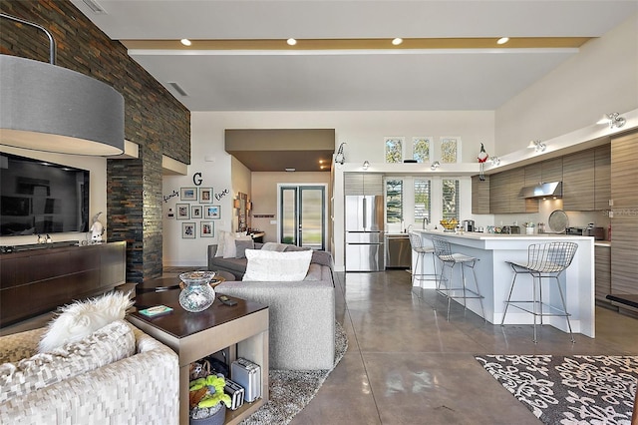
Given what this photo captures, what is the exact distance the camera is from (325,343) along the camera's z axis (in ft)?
7.13

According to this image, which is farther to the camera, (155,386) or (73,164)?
(73,164)

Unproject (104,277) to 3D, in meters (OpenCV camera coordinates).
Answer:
(-3.13, 0.95, 4.04)

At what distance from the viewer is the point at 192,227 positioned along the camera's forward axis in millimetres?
6676

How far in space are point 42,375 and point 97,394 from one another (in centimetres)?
17

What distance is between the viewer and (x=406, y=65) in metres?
4.55

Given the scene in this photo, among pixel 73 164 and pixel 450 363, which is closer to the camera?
pixel 450 363

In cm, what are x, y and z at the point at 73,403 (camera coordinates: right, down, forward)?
(-75, 58, 85)

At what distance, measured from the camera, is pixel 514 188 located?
5.70 meters

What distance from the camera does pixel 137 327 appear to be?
4.82 feet

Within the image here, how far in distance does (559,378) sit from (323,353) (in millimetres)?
1777

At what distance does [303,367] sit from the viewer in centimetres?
217

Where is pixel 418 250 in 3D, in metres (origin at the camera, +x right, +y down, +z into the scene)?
(1.58, 0.61, 4.41)

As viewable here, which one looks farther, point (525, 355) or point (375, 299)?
point (375, 299)

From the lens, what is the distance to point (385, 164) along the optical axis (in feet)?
20.1

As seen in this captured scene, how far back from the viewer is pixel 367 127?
653 cm

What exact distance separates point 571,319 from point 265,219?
25.0 feet

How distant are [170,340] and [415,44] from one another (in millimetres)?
4919

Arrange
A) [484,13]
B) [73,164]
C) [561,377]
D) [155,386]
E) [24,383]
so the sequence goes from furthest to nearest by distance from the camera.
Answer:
[73,164], [484,13], [561,377], [155,386], [24,383]

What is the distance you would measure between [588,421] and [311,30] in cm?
449

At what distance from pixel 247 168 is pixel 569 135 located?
729 cm

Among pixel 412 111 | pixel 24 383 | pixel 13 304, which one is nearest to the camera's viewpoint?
pixel 24 383

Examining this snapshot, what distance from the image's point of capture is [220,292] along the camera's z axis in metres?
2.13
